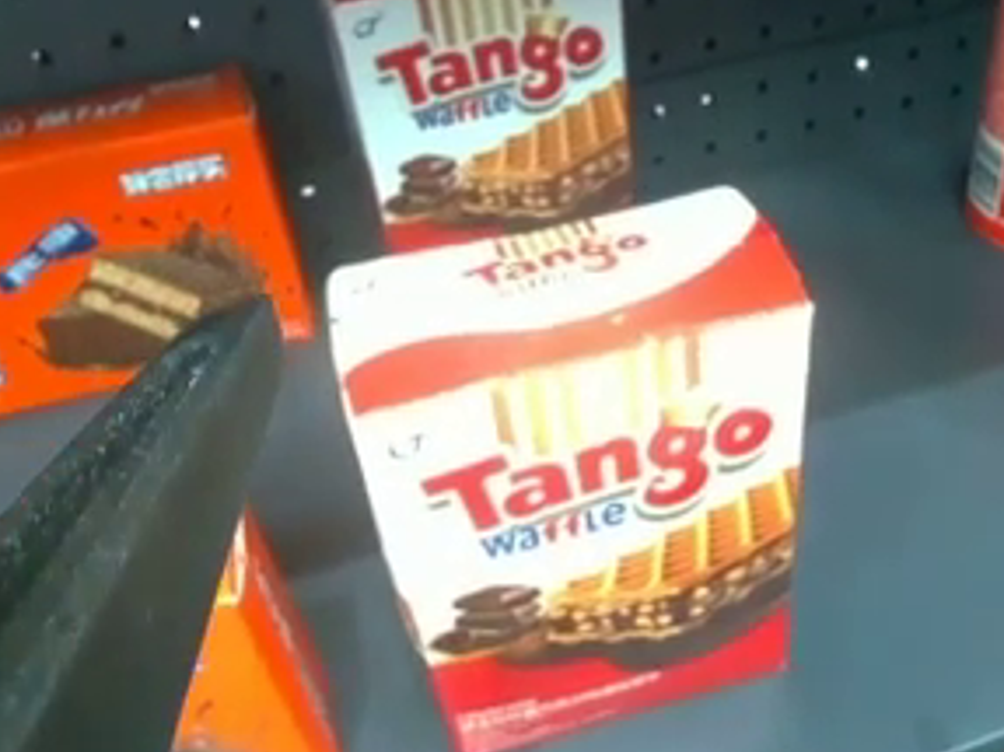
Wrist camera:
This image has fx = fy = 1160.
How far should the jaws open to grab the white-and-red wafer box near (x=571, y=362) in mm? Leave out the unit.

97

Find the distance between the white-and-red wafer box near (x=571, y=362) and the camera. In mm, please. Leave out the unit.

230

